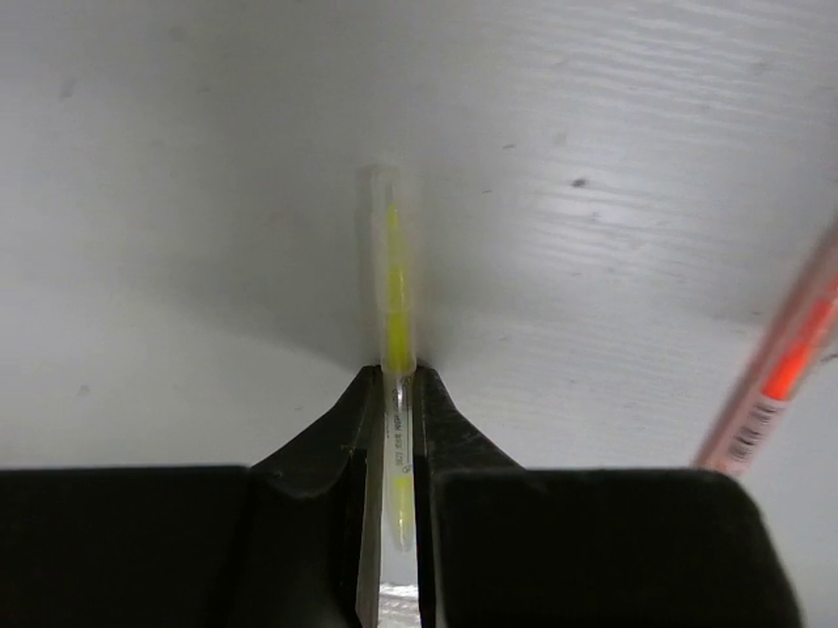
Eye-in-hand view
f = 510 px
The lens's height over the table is 0.11 metres.
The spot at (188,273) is 0.00 metres above the table.
